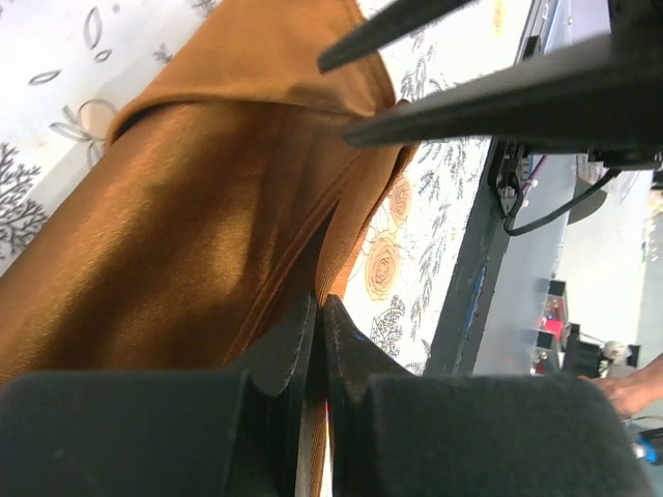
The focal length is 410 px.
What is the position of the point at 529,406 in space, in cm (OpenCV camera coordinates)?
(1.6, 1.2, 3.2)

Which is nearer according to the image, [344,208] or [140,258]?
[140,258]

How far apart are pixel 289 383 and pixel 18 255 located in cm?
7.3

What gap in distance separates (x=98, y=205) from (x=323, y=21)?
0.097 metres

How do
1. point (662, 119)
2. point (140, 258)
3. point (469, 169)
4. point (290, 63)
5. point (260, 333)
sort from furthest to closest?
point (469, 169), point (260, 333), point (290, 63), point (140, 258), point (662, 119)

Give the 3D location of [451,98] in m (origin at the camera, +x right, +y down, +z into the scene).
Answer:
(0.030, -0.035, 0.094)

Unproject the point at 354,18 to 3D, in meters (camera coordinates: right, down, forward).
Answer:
(0.011, -0.084, 0.144)

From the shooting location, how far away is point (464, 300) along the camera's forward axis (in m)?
0.361

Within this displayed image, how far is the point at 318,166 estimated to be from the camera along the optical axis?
165 millimetres

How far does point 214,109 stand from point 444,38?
20.3cm

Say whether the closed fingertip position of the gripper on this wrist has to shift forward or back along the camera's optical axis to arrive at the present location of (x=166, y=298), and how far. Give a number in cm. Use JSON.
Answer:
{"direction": "back", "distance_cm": 2.4}

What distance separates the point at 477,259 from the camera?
1.228 feet

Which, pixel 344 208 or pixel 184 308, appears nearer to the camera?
pixel 184 308

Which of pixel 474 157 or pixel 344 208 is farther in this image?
pixel 474 157

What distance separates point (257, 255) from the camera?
5.99 inches

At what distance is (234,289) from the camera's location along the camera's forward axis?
0.478 ft

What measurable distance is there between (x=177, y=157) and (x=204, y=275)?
41mm

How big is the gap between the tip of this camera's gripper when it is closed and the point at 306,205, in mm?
41

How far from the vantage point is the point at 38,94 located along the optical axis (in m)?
0.093

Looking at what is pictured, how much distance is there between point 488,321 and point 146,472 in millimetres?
456

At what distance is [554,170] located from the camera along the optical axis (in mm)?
658

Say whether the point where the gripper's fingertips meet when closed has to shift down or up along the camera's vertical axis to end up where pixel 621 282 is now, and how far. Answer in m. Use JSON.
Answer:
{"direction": "down", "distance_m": 0.147}

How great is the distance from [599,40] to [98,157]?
124mm

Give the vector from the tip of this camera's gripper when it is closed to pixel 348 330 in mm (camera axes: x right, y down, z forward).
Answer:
(8, 2, -46)

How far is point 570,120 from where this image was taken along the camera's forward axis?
7.8 cm

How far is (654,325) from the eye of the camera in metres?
2.161

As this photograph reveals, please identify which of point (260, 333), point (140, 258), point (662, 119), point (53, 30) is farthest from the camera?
point (260, 333)
